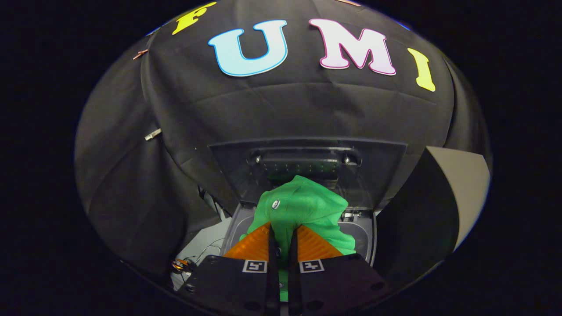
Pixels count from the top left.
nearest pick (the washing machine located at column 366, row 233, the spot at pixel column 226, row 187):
The washing machine located at column 366, row 233
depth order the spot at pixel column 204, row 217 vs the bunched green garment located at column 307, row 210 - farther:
The spot at pixel column 204, row 217
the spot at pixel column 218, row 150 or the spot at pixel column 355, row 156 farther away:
The spot at pixel column 218, row 150
